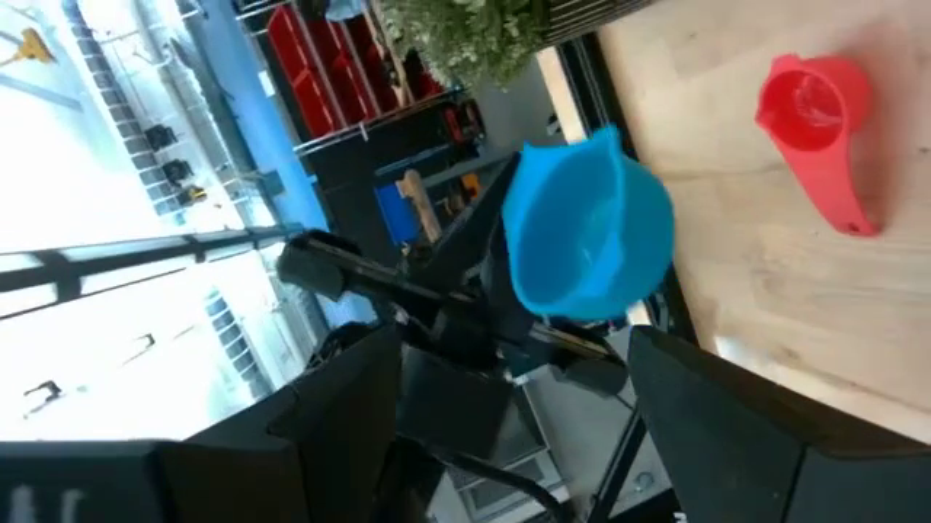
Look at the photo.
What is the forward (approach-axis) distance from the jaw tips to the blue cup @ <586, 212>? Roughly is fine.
about 75mm
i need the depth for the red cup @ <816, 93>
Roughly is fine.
about 296mm
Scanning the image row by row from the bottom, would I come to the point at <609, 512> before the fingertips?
yes
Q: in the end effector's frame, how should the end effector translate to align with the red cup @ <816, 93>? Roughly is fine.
right 211mm / up 53mm
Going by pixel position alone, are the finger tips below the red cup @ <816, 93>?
yes
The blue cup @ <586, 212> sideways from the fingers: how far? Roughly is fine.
right 34mm
